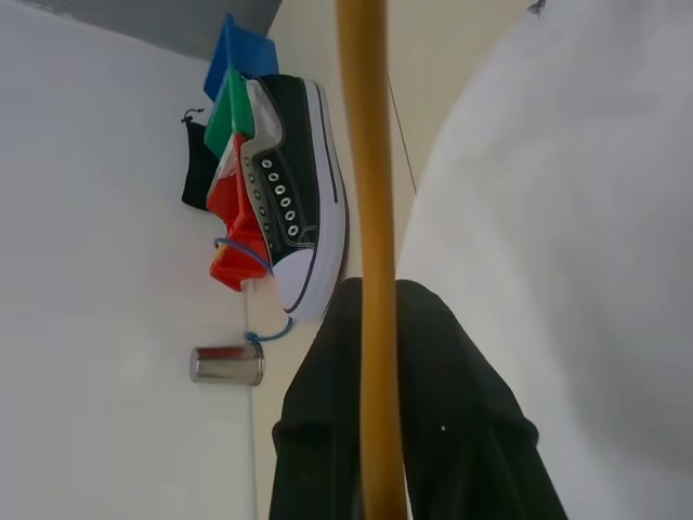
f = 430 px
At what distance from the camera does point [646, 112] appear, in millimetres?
160mm
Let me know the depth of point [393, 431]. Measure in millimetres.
60mm
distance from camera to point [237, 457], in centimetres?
55.5cm
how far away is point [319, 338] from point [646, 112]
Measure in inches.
6.5in
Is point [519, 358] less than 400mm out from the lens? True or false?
true
